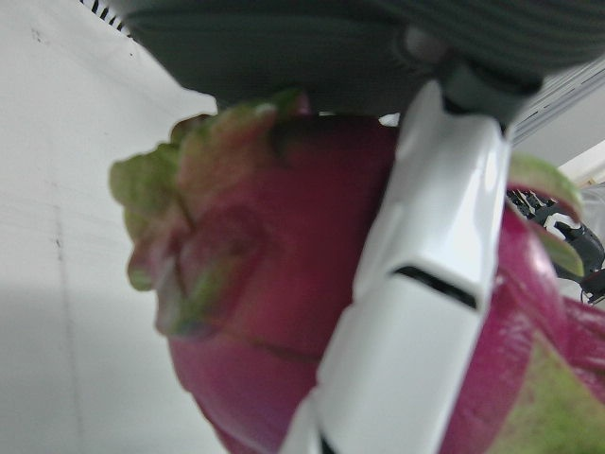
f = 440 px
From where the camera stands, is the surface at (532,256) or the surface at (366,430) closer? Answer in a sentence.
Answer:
The surface at (366,430) is nearer.
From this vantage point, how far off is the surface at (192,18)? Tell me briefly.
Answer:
Estimated at 0.084 m.
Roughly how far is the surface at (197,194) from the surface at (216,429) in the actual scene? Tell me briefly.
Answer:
Just about 0.057 m.
